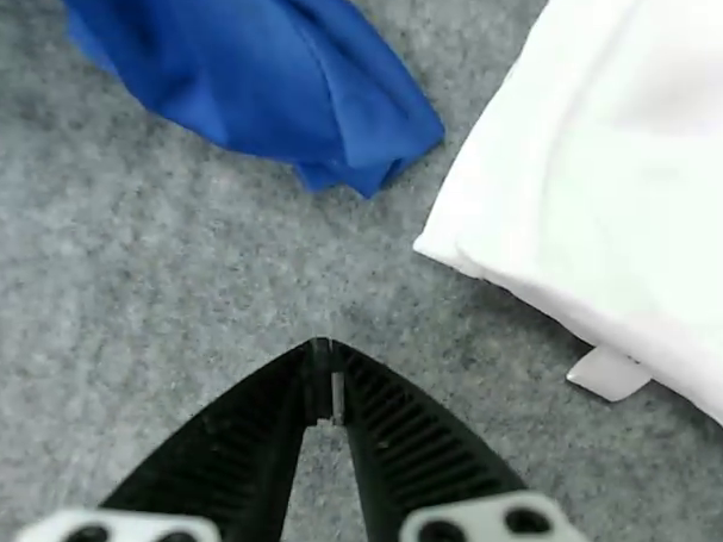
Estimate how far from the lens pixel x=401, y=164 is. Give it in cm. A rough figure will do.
14 cm
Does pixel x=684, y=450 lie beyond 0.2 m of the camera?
no
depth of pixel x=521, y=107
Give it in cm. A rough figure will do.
14 cm
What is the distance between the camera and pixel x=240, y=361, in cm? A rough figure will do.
14 cm
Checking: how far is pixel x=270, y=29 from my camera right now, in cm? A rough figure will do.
10 cm
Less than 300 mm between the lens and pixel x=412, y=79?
yes
